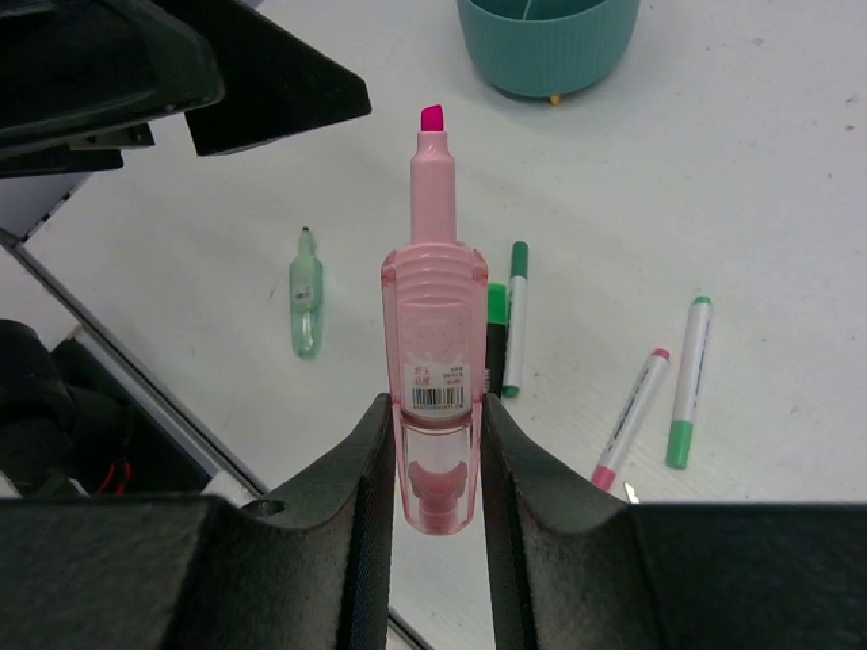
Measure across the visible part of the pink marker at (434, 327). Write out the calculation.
True span ≈ 11.3 cm
Edge pixels: (434, 106), (434, 534)
Span in the image = 534 - 106 = 428 px
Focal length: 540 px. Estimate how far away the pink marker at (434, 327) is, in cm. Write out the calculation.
Depth = focal length × true span / span in the image = 540 × 11.3 / 428 = 14.3 cm
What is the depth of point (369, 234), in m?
0.454
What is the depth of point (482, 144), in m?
0.465
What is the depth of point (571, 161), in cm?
44.3
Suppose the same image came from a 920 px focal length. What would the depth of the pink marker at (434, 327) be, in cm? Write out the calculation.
Depth = focal length × true span / span in the image = 920 × 11.3 / 428 = 24.3 cm
